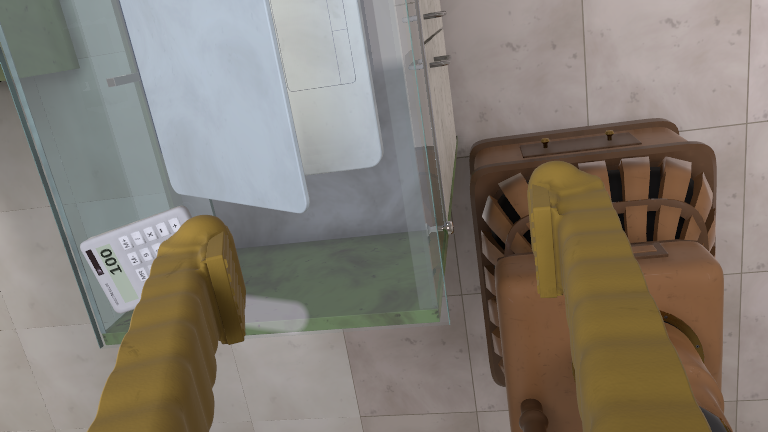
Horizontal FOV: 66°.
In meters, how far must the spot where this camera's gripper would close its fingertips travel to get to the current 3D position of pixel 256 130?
0.315

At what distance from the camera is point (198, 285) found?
0.185 metres

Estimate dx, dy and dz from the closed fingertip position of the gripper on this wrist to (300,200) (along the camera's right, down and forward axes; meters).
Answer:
(-0.071, -0.022, 0.274)

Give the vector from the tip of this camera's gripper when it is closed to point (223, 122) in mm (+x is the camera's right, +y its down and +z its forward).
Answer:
(-147, -95, 314)

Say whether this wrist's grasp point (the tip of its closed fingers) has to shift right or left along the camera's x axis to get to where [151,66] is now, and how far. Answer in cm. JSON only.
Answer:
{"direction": "left", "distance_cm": 23.4}

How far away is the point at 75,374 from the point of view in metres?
2.100

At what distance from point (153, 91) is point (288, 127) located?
0.216 metres

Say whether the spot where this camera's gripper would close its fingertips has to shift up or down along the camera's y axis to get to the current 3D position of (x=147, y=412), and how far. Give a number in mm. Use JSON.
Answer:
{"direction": "down", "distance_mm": 29}

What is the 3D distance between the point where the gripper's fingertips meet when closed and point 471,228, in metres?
1.504

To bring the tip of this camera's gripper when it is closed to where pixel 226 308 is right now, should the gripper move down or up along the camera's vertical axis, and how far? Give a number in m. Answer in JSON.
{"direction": "down", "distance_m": 0.022}

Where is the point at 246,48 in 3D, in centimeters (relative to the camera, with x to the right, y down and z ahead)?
(-11.2, -13.7, 48.7)

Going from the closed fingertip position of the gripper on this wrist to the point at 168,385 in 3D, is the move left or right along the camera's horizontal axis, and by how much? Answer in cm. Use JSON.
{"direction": "left", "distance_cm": 4.5}

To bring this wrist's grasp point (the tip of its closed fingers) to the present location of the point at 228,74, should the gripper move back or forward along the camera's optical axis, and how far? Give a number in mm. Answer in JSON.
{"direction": "forward", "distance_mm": 283}

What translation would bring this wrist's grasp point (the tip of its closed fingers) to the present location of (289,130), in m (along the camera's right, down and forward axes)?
(-0.076, -0.079, 0.251)

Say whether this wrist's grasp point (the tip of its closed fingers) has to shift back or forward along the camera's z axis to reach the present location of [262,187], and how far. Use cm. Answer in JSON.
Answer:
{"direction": "forward", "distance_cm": 30.6}

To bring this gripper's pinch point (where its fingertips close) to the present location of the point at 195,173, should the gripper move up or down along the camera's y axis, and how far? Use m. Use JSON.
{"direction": "up", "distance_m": 0.053}

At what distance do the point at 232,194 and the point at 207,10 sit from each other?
0.170 metres

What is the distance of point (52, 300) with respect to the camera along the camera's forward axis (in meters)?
2.006

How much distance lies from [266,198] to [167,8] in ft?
0.646

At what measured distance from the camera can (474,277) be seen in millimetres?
1766
